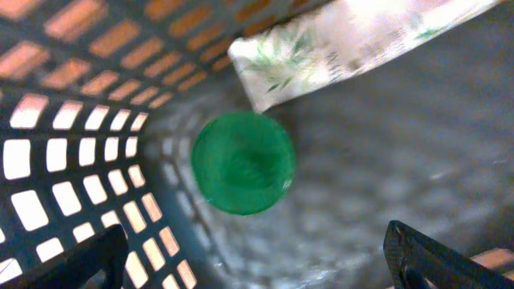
Query: Q: how far are the fingertips from the green round lid?
A) 3 in
B) 10 in
C) 5 in
D) 1 in
Result: A) 3 in
